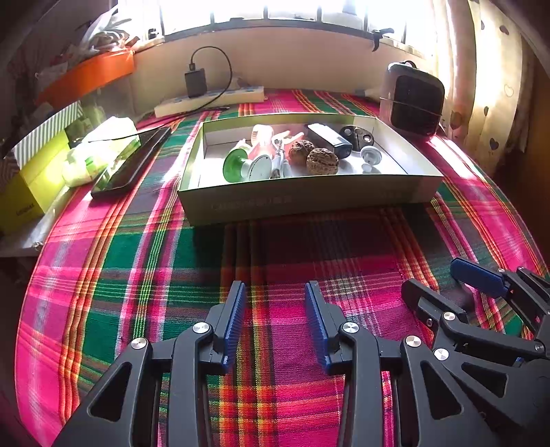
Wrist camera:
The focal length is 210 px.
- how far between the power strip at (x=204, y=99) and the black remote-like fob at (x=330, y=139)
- About 326 millimetres
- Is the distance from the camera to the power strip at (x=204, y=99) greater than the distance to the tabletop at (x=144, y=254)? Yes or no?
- Yes
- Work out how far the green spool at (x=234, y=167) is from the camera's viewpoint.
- About 178 millimetres
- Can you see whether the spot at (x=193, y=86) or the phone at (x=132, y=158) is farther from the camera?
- The spot at (x=193, y=86)
